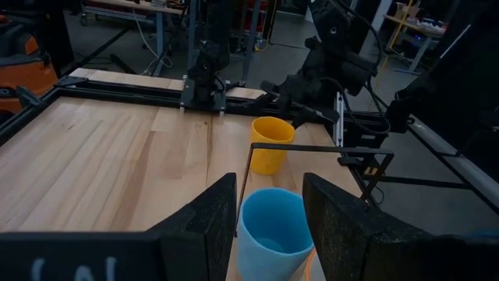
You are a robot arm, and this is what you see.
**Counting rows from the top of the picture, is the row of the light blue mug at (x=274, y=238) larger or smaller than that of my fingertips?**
larger

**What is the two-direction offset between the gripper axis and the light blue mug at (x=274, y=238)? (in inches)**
right: 0.9, down: 7.6

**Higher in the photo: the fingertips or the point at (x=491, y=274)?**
the fingertips

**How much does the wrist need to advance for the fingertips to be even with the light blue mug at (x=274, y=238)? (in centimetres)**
19.2

